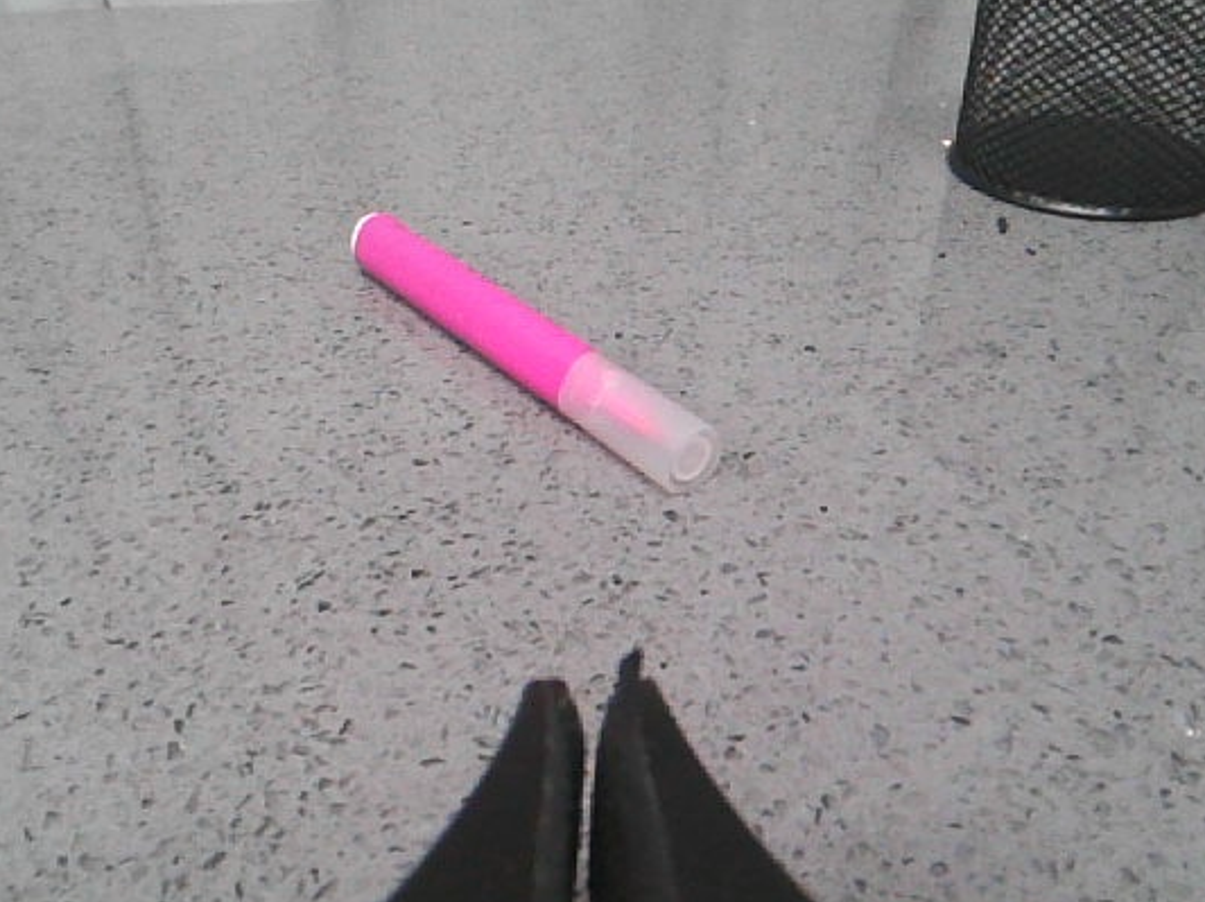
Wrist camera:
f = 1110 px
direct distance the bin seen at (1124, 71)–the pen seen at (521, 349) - 7.4 inches
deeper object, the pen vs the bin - the bin
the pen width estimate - 0.6 inches
